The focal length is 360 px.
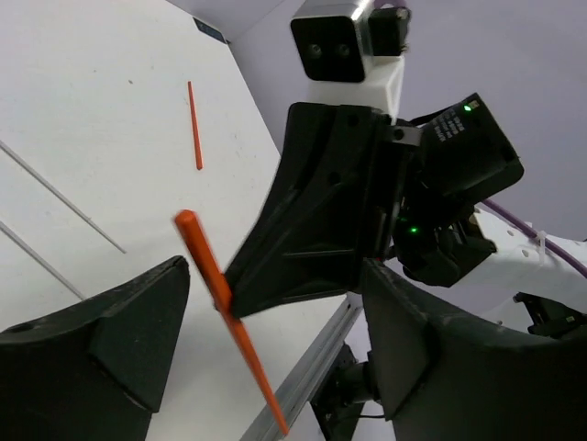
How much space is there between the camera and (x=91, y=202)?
14.77 inches

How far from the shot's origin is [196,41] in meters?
0.727

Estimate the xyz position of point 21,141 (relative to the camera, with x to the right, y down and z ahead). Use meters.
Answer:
(-0.251, -0.078, 0.338)

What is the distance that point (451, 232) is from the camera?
0.966 feet

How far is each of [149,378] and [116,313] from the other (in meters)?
0.032

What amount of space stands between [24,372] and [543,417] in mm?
77

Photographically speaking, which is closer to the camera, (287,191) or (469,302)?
(287,191)

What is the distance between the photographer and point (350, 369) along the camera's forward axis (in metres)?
0.620

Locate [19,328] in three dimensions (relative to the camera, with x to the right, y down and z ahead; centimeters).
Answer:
(-5.7, 2.2, 7.6)

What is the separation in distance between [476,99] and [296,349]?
0.471 m

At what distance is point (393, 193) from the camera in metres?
0.197

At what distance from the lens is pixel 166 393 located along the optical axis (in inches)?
14.20

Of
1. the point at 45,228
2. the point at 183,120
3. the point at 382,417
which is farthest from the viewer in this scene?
the point at 382,417

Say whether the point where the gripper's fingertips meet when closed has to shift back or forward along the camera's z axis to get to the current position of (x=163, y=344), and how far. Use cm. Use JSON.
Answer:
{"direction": "back", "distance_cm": 2.9}

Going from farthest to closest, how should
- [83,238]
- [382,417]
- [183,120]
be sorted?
1. [382,417]
2. [183,120]
3. [83,238]

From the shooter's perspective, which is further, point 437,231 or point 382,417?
point 382,417

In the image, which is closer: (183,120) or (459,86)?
(183,120)

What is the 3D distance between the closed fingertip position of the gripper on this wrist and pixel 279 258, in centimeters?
1.3

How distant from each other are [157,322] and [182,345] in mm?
314

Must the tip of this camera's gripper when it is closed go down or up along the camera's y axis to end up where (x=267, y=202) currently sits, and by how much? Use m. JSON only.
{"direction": "up", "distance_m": 0.027}

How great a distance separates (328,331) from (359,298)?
0.245 meters

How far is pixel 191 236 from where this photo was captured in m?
0.118

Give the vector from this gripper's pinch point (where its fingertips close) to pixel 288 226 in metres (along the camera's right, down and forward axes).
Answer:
(0.006, -0.016, 0.017)

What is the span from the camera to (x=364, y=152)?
0.584 feet

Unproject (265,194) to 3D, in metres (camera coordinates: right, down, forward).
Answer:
(-0.042, -0.058, 0.713)

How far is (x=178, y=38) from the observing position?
2.195ft

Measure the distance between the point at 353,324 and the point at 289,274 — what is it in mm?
672
